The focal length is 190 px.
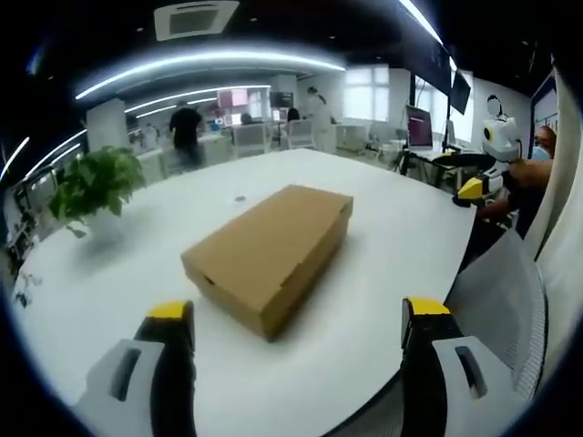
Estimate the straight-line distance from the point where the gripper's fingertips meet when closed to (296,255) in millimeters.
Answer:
118

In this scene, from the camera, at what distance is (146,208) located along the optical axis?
0.58 metres

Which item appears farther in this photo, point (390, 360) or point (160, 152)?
point (160, 152)

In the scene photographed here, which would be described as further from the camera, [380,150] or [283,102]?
[283,102]

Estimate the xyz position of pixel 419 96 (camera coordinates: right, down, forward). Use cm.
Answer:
(291.9, -291.4, 326.6)

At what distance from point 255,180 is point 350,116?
5.16 meters

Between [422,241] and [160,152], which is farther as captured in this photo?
[160,152]

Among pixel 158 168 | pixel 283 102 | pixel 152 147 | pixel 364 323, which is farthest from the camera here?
pixel 152 147

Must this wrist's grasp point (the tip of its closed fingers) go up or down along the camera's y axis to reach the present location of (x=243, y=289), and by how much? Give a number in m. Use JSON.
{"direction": "down", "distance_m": 0.028}

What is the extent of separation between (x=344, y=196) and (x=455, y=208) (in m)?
0.48

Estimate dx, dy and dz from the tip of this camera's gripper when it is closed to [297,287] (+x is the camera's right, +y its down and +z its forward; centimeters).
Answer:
(0.1, 4.2, 11.7)

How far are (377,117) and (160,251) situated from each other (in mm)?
5337

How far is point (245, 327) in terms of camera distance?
9.14 inches

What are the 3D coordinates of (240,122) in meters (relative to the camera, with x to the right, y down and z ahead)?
(-1.070, -1.735, 3.121)

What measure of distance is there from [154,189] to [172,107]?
5082 mm

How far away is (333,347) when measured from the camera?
20.7 cm

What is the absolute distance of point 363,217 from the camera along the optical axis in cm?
48.9

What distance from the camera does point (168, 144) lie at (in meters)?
2.50

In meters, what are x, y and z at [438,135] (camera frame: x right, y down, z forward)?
(3.322, -1.936, 3.357)

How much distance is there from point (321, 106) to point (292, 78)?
332.1cm

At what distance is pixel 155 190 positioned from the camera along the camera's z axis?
0.75m

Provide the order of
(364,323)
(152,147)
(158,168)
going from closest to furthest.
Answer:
(364,323) → (158,168) → (152,147)

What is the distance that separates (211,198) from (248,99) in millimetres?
3295

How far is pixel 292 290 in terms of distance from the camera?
0.755 ft

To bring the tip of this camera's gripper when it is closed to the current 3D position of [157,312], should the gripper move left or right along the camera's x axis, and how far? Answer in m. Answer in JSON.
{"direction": "left", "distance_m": 0.069}

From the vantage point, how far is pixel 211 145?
2735 mm

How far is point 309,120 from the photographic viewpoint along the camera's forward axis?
3.16m
